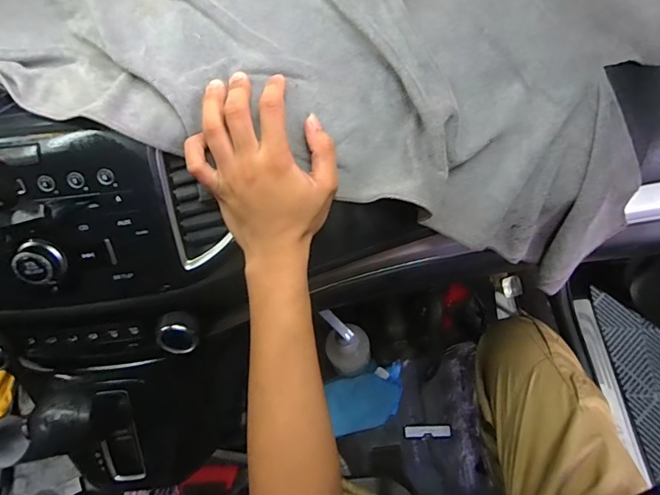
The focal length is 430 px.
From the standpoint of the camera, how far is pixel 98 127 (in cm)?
32.2

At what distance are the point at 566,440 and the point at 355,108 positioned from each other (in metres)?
0.510

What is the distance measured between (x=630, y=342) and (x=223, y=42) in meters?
1.415

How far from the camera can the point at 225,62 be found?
34.6 centimetres

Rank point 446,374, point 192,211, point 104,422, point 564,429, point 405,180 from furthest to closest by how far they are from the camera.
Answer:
point 446,374 → point 564,429 → point 104,422 → point 192,211 → point 405,180

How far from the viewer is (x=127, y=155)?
33.5cm

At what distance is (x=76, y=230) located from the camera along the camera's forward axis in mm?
356

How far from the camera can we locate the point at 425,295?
821mm

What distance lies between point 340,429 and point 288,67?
29.56 inches

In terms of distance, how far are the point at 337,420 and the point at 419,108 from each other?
28.64 inches

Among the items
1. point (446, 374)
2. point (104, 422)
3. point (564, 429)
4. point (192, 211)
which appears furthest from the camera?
point (446, 374)

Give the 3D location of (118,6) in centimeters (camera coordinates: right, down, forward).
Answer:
(-18.2, -20.8, 36.9)

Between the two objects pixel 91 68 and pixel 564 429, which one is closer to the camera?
pixel 91 68

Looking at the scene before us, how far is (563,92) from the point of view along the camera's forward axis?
1.166 ft

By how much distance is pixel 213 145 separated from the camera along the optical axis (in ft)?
1.065

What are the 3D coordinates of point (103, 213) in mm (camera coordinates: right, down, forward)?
(-186, -28, 352)

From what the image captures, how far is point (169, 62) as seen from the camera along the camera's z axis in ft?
1.151

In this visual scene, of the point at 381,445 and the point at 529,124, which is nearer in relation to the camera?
the point at 529,124

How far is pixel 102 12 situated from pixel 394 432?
2.841 ft

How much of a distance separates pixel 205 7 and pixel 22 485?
3.486ft

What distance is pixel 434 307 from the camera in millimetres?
823

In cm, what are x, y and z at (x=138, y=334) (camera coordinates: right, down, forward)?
(-19.0, 8.6, 42.2)

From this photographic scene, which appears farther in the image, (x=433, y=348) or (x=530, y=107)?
(x=433, y=348)
